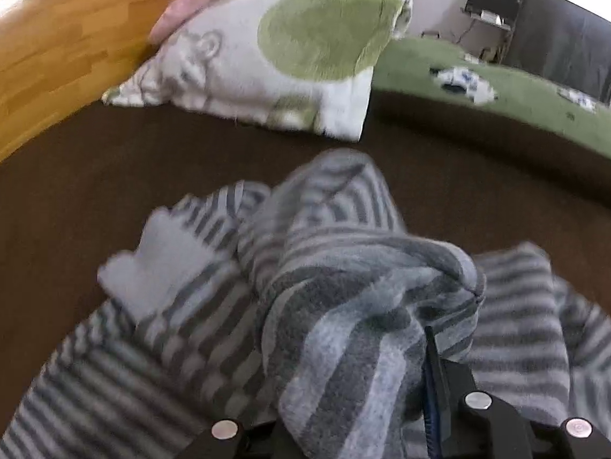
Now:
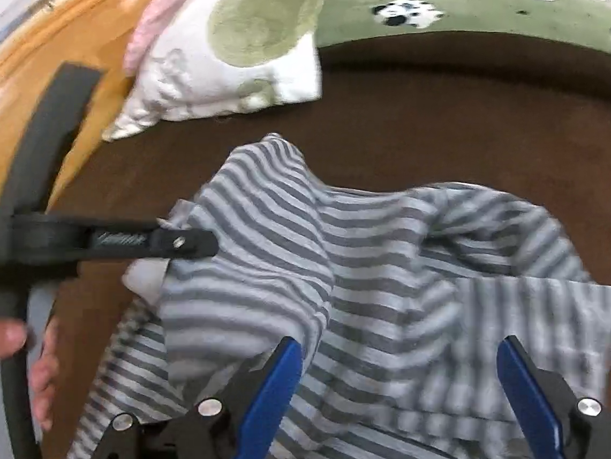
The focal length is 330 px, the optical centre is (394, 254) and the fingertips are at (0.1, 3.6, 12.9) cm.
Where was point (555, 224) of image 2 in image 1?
out of view
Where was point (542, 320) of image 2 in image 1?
[609, 414]
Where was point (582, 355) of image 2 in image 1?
out of view
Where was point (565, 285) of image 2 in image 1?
out of view
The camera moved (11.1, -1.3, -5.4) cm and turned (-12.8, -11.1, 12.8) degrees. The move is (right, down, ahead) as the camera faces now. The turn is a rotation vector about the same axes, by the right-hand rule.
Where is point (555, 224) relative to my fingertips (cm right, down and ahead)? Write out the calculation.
Same point in image 1: out of view, so can't triangulate
Depth by eye ≈ 27.8 cm
Right of the camera ≈ 14.8 cm
Down from the camera ≈ -2.8 cm
From the fingertips = (right, down, depth) - fingertips = (14.8, -2.8, 27.8) - (0.1, 3.6, 12.9) = (14.7, -6.4, 14.9) cm
If I closed now, would that point be between the fingertips? no
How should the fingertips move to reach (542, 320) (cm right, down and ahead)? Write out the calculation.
Same point in image 1: (609, 414)
Lens distortion: too large to triangulate
Depth by eye ≈ 23.8 cm
Right of the camera ≈ 11.6 cm
Down from the camera ≈ 5.2 cm
From the fingertips = (right, down, depth) - fingertips = (11.6, 5.2, 23.8) - (0.1, 3.6, 12.9) = (11.5, 1.6, 10.9) cm
If I closed now, would that point be between the fingertips? no
